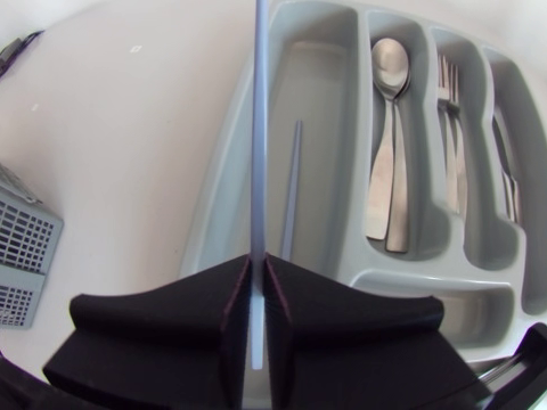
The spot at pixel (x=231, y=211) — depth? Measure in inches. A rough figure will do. The estimated depth of the spot at pixel (x=231, y=211) from the camera is 7 inches.
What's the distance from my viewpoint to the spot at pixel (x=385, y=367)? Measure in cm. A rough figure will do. Measured from the camera, the spot at pixel (x=385, y=367) is 4 centimeters away.
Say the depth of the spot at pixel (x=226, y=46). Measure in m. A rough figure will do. Measured from the camera, the spot at pixel (x=226, y=46) is 0.26 meters away.
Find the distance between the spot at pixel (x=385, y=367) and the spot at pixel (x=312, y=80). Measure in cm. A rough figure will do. The direct distance between the spot at pixel (x=385, y=367) and the spot at pixel (x=312, y=80) works out to 24 centimeters.
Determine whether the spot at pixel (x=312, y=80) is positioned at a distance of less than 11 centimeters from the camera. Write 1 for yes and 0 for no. 0
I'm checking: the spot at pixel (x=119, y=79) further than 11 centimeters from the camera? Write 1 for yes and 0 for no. 1
